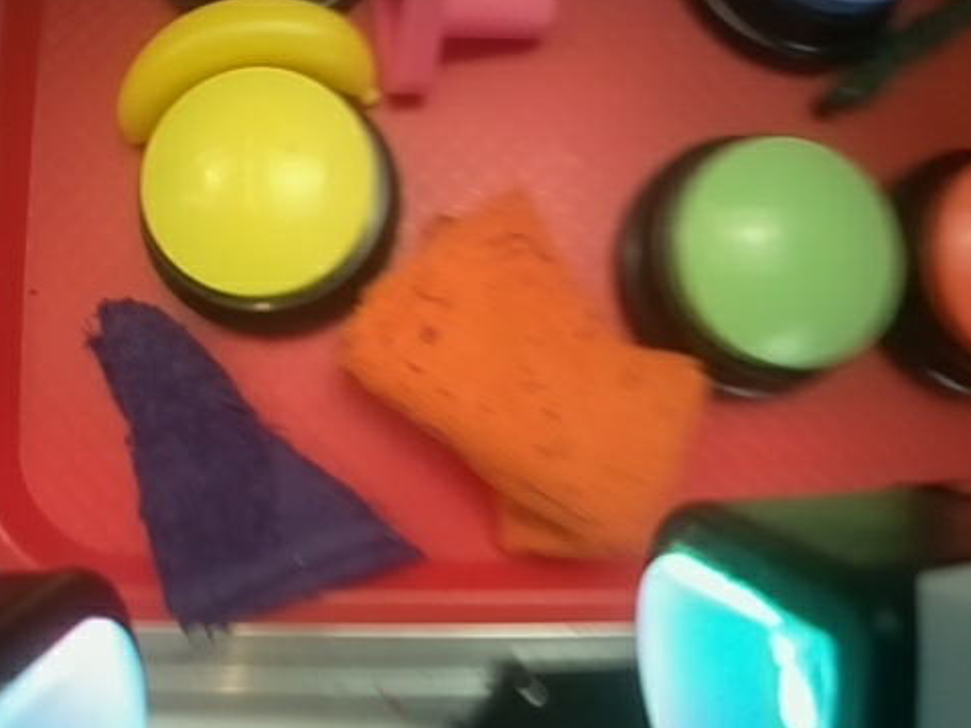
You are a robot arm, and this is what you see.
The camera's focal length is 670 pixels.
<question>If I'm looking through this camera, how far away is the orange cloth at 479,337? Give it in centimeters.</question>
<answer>18.9 centimeters</answer>
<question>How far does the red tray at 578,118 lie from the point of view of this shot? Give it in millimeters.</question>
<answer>231 millimeters</answer>
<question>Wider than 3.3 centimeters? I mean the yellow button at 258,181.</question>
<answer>yep</answer>
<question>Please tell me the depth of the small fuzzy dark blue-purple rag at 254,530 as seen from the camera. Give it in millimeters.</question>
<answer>203 millimeters</answer>
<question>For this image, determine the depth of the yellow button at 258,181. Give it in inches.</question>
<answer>7.6 inches</answer>
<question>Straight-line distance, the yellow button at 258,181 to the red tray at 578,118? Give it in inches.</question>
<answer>4.5 inches</answer>
